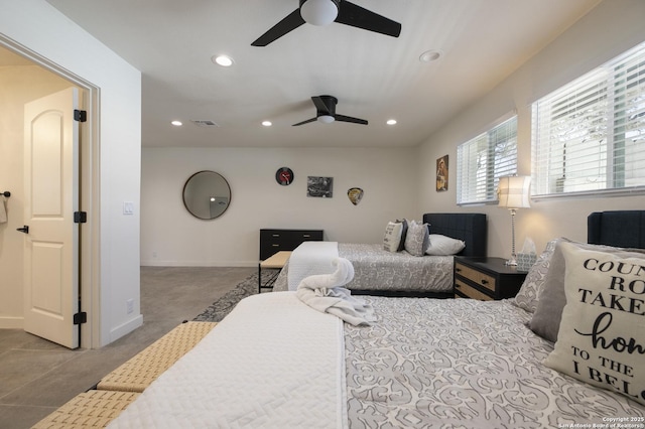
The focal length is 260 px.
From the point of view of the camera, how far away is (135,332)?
7.84 feet

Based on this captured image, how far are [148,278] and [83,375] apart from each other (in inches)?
114

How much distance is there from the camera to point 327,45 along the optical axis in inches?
79.7

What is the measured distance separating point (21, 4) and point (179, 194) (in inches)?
163

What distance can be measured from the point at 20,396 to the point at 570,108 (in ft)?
13.2

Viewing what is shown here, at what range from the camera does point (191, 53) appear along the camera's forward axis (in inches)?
85.3

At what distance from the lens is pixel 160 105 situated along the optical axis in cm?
324

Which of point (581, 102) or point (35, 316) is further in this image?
point (35, 316)

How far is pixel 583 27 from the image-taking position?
168cm

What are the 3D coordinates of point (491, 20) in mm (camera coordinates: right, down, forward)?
(1120, -1287, 1725)

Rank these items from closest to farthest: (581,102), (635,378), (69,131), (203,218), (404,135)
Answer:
(635,378) → (581,102) → (69,131) → (404,135) → (203,218)

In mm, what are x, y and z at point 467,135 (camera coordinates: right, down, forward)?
(1789, -979, 3215)

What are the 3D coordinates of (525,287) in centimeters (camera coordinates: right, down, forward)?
(109, 39, 140)

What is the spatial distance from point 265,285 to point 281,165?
255cm

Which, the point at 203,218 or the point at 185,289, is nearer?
the point at 185,289

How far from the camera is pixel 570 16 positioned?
1.68 metres

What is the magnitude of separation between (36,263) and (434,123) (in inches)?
186

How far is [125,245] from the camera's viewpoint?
2.34 m

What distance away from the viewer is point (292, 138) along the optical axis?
4.65m

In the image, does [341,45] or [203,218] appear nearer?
[341,45]

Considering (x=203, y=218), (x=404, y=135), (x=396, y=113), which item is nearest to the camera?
(x=396, y=113)

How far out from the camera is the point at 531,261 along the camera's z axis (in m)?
1.90

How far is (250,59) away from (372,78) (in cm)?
113
